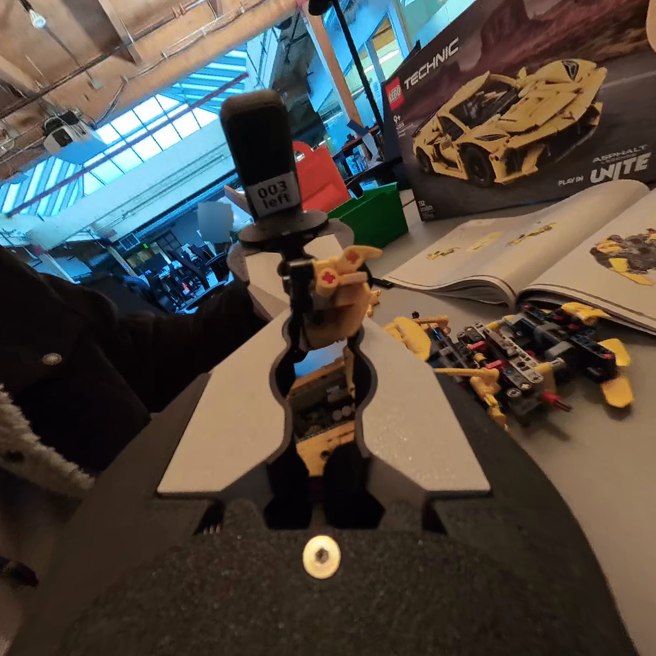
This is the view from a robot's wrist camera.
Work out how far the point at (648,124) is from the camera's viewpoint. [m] 0.338 m
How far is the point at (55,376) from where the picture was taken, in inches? 11.9 in
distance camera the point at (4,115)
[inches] 142.7 in
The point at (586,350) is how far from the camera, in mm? 192 mm
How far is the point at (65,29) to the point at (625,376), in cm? 554.7 cm
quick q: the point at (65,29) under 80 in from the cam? no
